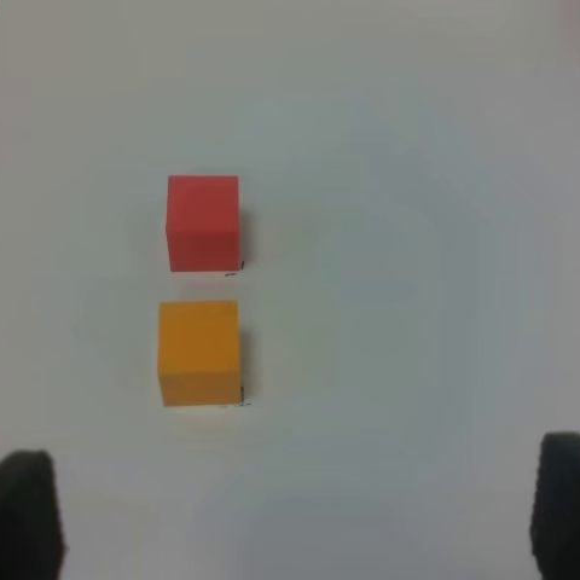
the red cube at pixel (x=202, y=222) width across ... 4.1 centimeters
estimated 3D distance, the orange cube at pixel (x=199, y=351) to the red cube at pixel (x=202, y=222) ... 8.2 centimeters
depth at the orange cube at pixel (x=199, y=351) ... 36.5 centimeters
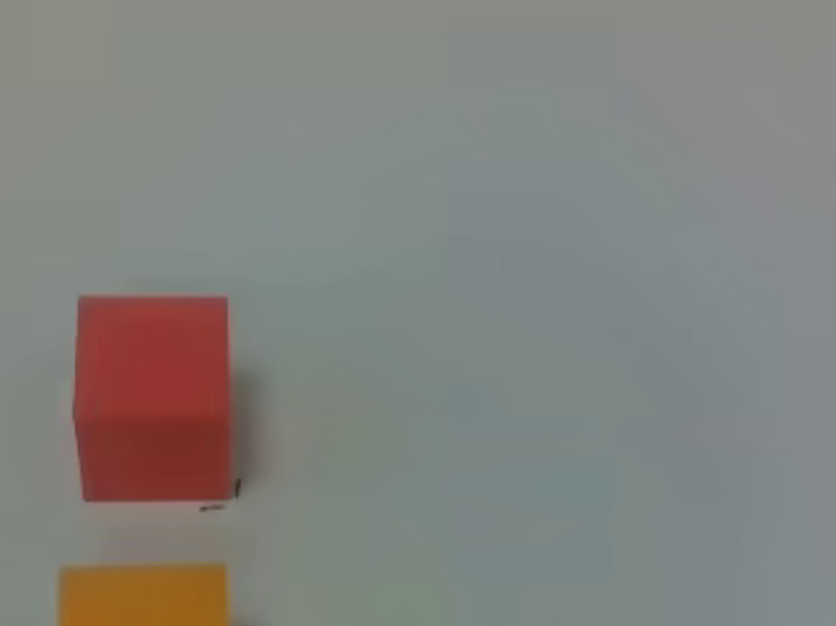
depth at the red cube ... 41.1 centimeters
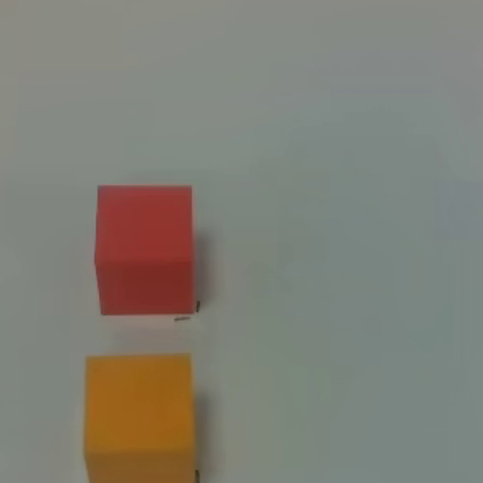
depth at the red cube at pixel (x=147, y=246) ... 41.2 centimeters
